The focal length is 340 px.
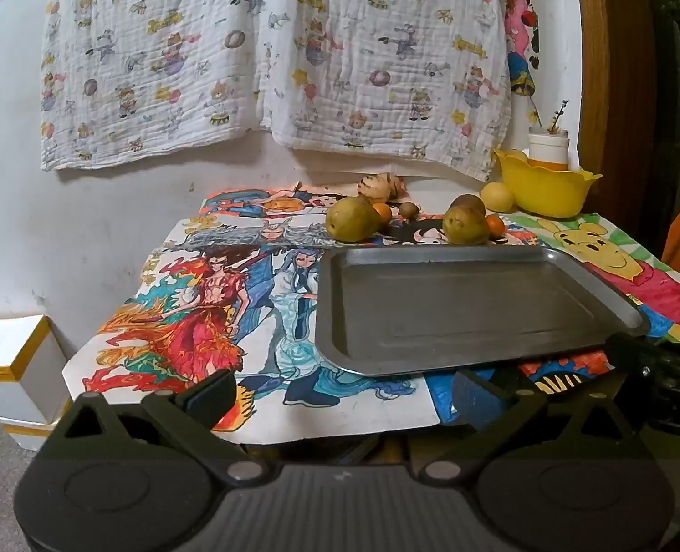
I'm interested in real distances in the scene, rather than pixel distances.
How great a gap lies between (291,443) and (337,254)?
22.6 cm

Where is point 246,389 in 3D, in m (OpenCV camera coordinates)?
(-0.060, 0.072, 0.201)

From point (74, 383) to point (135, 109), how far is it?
0.550 m

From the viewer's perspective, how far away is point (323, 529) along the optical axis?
0.043 m

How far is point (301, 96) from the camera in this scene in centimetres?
48.7

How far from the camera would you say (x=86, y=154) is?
510 millimetres

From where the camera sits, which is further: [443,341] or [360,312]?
[360,312]

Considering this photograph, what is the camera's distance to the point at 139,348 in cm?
21.7

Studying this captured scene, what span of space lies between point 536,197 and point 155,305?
23.37 inches

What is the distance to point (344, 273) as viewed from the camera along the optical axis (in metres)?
0.345

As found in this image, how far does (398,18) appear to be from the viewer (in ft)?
1.538

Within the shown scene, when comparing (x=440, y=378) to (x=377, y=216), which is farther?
(x=377, y=216)

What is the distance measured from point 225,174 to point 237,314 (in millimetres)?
408

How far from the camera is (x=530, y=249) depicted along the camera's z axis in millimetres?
371

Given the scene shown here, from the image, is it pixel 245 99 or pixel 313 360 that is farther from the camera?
pixel 245 99

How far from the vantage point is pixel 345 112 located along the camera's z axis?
540 millimetres

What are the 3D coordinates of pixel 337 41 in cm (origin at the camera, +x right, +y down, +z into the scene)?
(-0.5, -40.7, 48.1)
